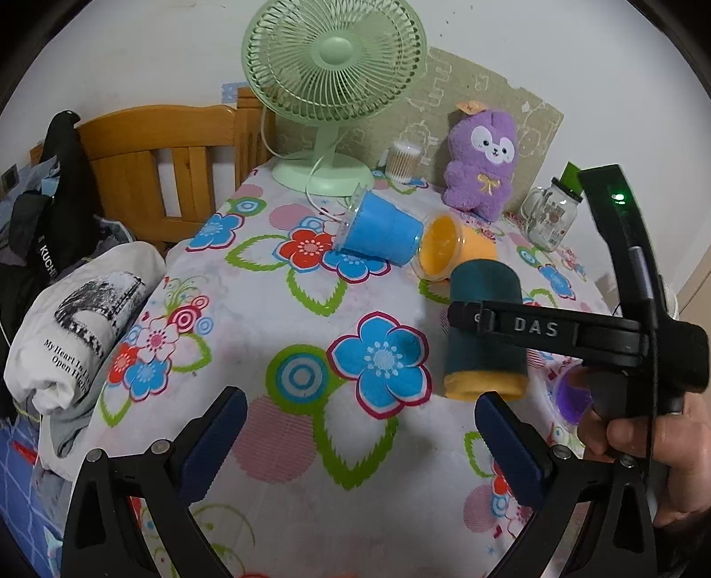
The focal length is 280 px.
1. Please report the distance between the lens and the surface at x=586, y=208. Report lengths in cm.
50.7 cm, roughly.
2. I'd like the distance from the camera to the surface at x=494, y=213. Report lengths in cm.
Roughly 45.6 cm from the viewpoint.
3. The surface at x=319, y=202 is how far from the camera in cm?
The camera is 37.7 cm from the surface at x=319, y=202.
